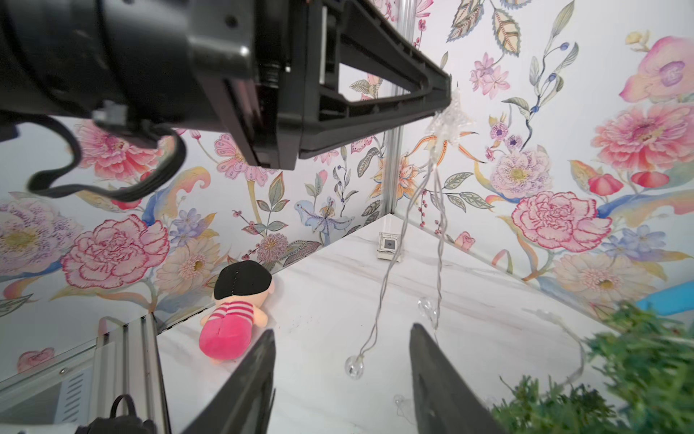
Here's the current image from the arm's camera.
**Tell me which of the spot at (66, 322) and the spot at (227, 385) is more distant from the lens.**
spot at (66, 322)

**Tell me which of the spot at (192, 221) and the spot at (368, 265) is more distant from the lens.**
spot at (368, 265)

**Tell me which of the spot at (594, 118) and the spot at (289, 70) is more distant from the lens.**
spot at (594, 118)

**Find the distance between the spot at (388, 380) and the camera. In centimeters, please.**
40.6

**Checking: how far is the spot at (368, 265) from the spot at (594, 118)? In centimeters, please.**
52.9

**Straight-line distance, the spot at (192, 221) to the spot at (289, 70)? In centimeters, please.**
52.9

